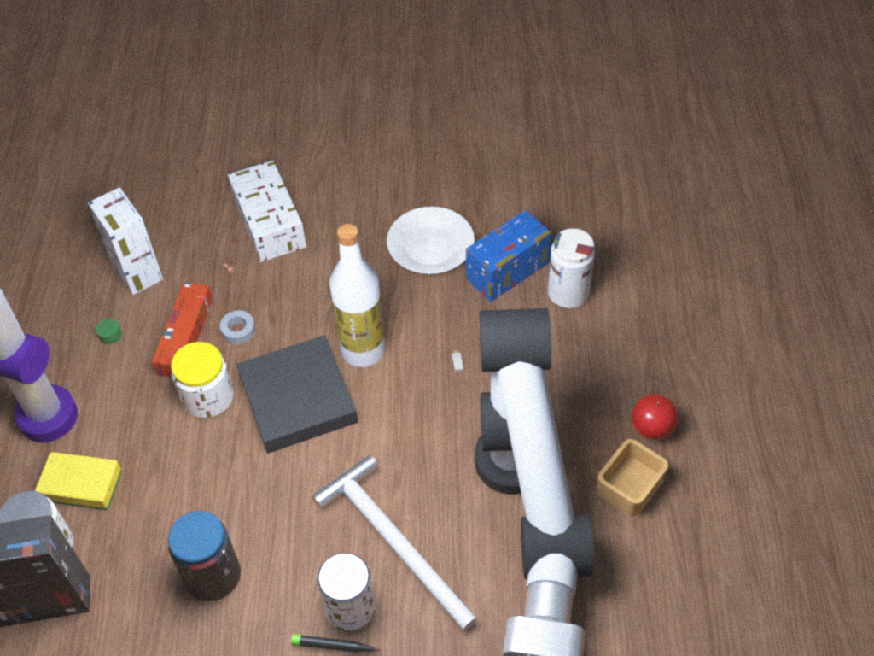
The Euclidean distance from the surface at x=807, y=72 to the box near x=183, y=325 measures 4.4 feet.
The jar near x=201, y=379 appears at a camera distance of 5.9 feet.
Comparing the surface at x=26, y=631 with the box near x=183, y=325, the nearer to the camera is the surface at x=26, y=631.
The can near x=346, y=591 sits 5.2 feet from the camera.
